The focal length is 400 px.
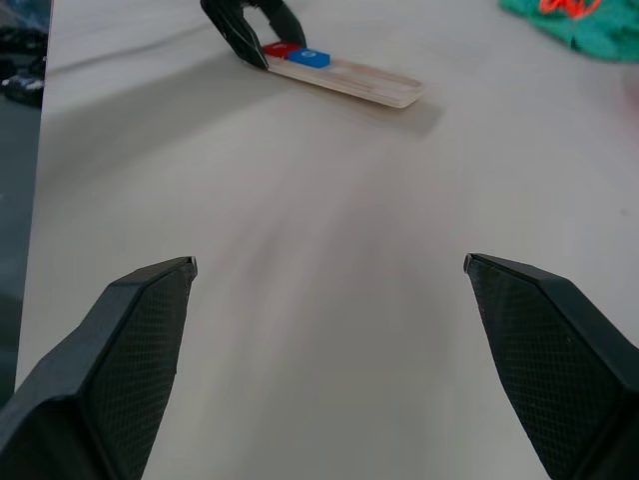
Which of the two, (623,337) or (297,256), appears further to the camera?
(297,256)

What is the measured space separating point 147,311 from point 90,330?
11 millimetres

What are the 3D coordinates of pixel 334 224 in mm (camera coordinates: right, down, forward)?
(13, -9, 243)

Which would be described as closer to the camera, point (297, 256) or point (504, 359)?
point (504, 359)

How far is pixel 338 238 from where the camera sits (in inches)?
9.23

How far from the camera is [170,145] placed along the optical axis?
303mm

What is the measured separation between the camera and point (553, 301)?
0.226ft

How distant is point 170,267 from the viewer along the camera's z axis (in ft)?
0.29

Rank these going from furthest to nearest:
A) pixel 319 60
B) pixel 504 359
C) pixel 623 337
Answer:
pixel 319 60 → pixel 504 359 → pixel 623 337

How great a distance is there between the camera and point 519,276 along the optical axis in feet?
0.26

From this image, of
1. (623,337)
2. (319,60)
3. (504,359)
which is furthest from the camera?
(319,60)

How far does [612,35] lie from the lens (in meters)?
0.47

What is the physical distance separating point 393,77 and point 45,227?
317mm

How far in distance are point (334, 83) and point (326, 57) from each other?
55 millimetres

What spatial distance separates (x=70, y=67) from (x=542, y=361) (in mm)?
459

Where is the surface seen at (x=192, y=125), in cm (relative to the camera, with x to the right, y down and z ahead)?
(-10.0, -9.3, 32.1)

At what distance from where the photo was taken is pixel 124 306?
6.7cm

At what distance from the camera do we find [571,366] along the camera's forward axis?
0.209ft

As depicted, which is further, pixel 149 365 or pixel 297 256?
pixel 297 256

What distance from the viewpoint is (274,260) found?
0.738 ft

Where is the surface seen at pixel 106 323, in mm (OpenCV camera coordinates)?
(-34, 14, 64)

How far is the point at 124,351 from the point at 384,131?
29.7cm
